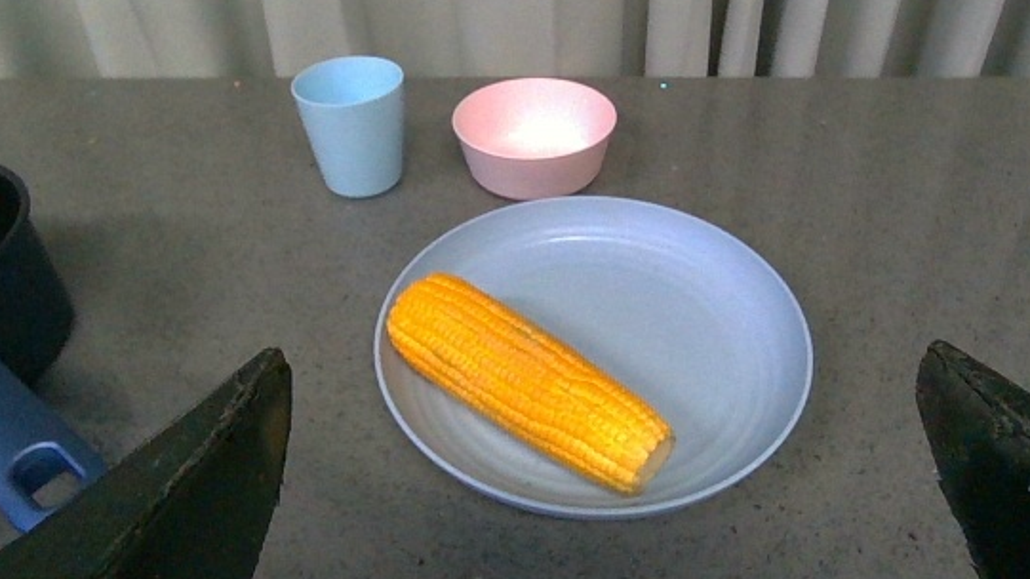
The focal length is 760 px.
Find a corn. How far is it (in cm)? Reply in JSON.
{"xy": [530, 383], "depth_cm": 35.4}
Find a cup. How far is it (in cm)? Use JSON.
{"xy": [351, 124], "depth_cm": 51.5}
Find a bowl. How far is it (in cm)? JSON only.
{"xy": [534, 134], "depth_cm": 61.3}
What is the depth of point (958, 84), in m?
0.722
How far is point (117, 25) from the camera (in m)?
0.720
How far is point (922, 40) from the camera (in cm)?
74.0
